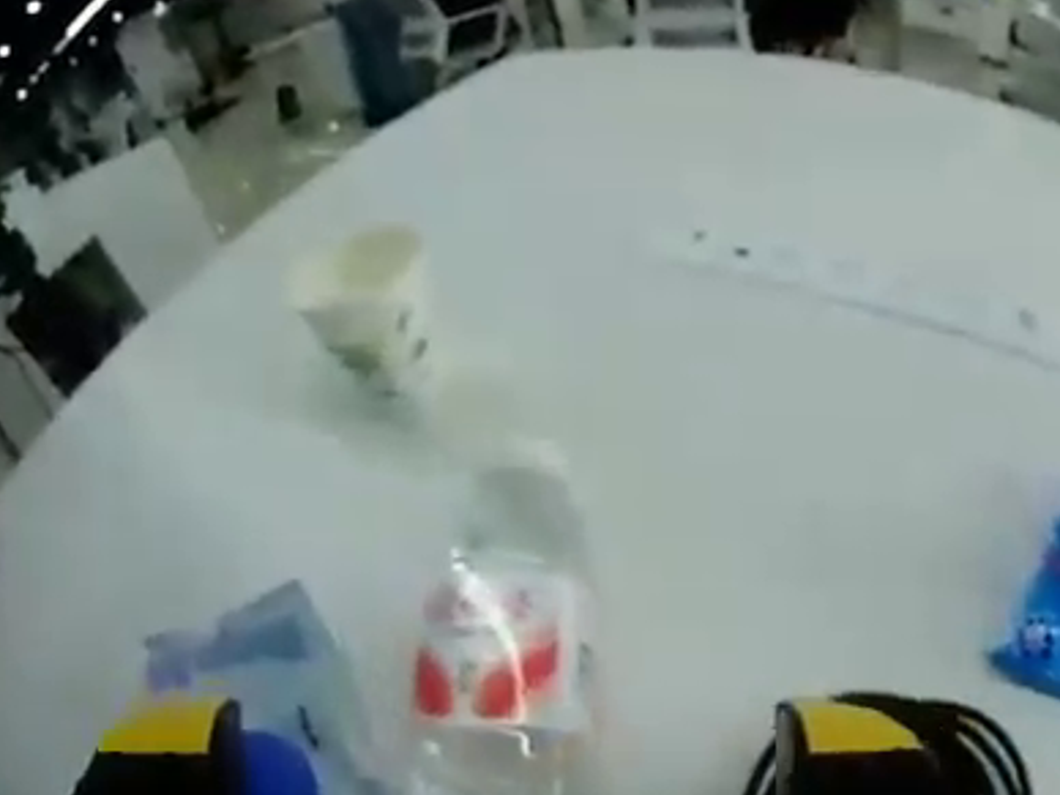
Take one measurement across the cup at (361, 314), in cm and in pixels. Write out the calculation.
True size: about 5.7 cm
Endpoints: (308, 321), (427, 306)
Apparent size = sqrt((427 - 308)^2 + (321 - 306)^2) = 120 px
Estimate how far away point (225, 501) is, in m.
0.30
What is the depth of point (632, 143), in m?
0.47
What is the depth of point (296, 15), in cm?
377.4
